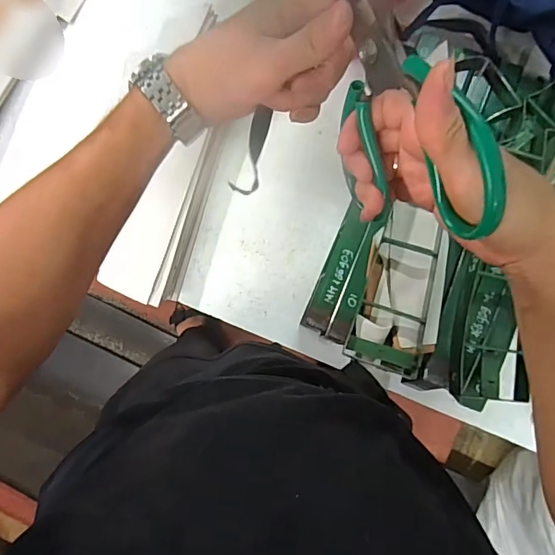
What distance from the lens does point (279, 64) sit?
295mm

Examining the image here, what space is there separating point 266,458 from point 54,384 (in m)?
1.282

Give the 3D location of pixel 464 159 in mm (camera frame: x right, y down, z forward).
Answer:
(88, -56, 237)

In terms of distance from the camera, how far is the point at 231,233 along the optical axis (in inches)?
31.53

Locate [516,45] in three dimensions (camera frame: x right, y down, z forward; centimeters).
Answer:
(37.0, -36.5, 79.3)

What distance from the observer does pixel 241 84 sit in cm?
30.0

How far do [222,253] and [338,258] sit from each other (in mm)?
209

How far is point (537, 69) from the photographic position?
31.42 inches

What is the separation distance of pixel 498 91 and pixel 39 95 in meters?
0.772

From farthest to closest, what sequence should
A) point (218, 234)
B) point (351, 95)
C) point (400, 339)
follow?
point (218, 234) → point (400, 339) → point (351, 95)

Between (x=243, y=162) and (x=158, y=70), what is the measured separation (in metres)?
0.511

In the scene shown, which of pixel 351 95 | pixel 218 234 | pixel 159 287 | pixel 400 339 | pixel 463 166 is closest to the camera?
pixel 463 166

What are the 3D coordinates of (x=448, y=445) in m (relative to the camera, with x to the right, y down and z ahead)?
(0.464, 0.468, 1.361)

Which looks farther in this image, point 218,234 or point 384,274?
point 218,234

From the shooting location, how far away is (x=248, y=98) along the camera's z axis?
31.2 centimetres

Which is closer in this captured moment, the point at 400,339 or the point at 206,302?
the point at 400,339

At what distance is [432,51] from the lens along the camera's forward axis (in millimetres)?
746

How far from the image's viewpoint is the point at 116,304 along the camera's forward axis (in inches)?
55.98

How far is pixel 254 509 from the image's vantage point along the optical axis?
23.2cm

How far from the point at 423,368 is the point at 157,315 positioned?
932mm

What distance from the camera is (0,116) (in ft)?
2.647

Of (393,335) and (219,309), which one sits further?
(219,309)

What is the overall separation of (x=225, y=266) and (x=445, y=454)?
934 millimetres
